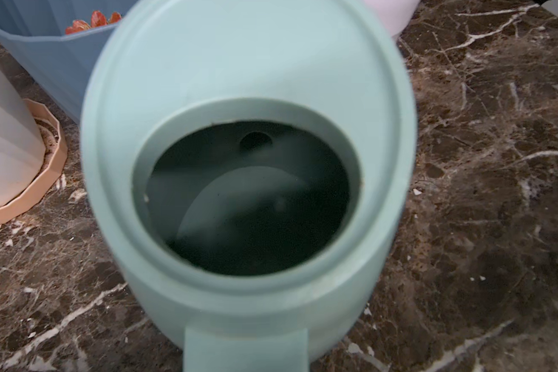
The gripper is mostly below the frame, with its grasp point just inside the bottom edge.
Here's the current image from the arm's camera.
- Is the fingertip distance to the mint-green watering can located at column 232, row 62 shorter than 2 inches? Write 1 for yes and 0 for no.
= 0
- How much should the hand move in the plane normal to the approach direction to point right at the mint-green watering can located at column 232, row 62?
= left: 0.2 inches, up: 3.4 inches
